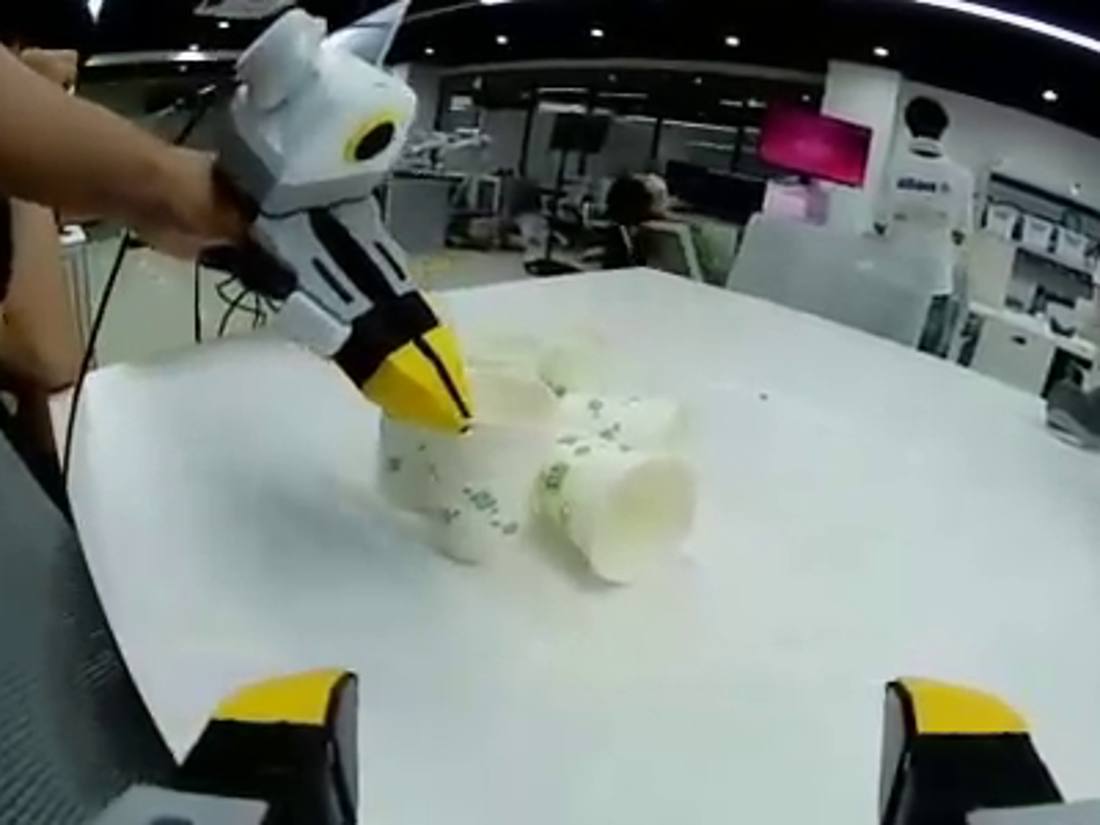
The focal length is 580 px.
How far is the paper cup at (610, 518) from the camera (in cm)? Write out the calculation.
Physical size: about 6.7 cm
Edges: (596, 571), (629, 449)
Size in pixels = sqrt((629 - 596)^2 + (571 - 449)^2) = 126 px
Distance from the camera = focal length * physical size / size in pixels = 580 * 6.7 / 126 = 30.8 cm
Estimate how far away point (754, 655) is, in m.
0.269
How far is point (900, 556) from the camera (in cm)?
36.8
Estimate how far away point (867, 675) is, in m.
0.259
